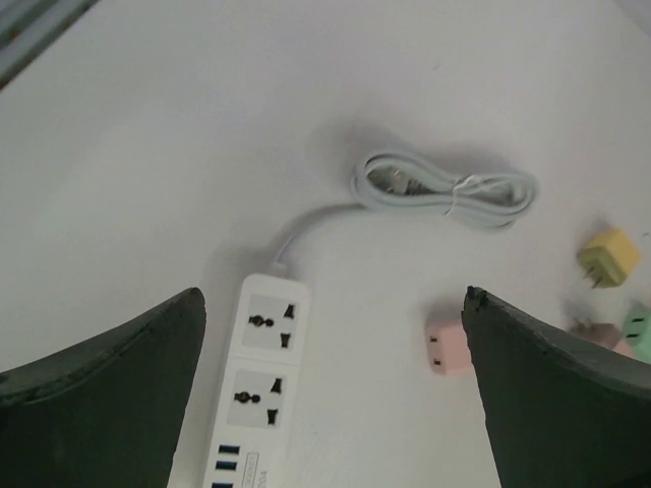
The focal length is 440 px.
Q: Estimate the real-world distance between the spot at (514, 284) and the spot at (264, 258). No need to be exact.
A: roughly 23 cm
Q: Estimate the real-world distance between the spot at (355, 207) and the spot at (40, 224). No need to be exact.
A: roughly 22 cm
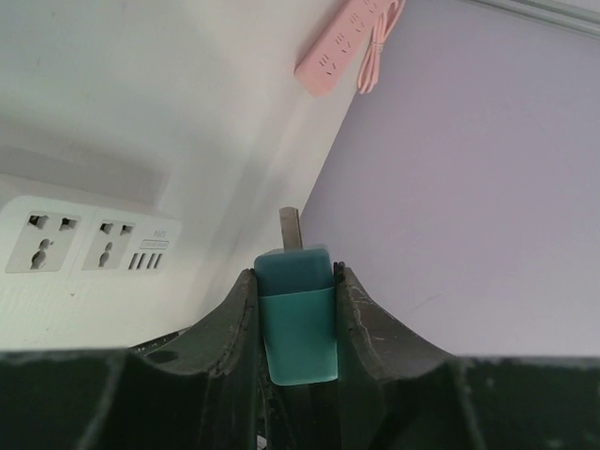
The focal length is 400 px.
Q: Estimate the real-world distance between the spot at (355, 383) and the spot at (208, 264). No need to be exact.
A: roughly 43 cm
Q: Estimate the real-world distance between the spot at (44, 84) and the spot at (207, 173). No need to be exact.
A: roughly 20 cm
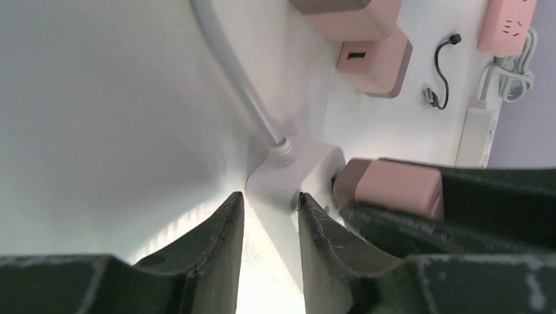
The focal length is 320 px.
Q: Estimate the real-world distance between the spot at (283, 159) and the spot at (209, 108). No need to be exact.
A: roughly 5 cm
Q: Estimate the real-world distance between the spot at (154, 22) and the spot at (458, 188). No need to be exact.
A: roughly 15 cm
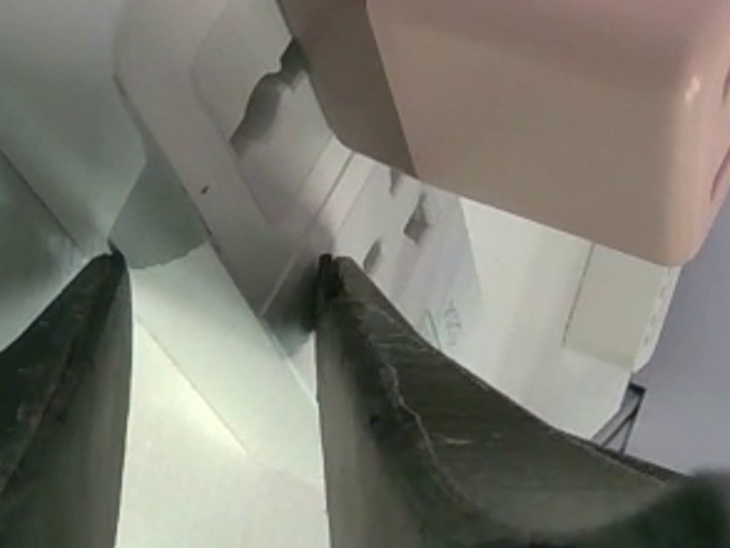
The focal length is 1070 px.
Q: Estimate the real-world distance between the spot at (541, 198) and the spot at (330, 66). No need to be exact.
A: roughly 3 cm
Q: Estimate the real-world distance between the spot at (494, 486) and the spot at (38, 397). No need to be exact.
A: roughly 4 cm
